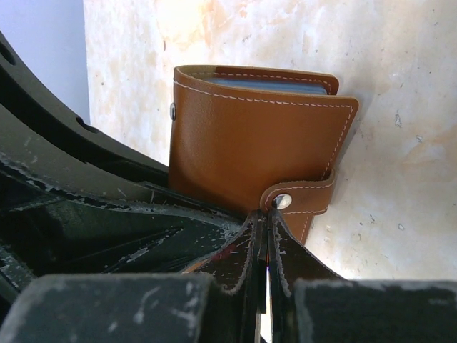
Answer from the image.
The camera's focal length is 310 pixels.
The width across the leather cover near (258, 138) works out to 0.07 metres.
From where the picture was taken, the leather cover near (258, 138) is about 0.12 metres away.
